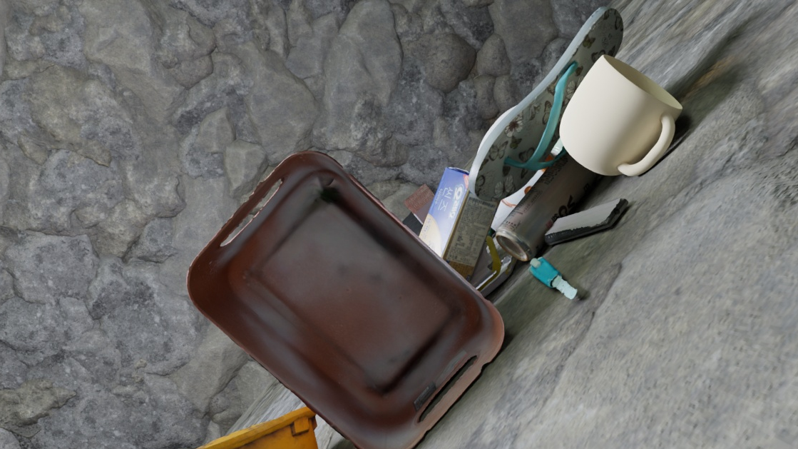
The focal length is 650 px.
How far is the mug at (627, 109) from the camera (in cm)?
66.3
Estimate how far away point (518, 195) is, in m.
0.817
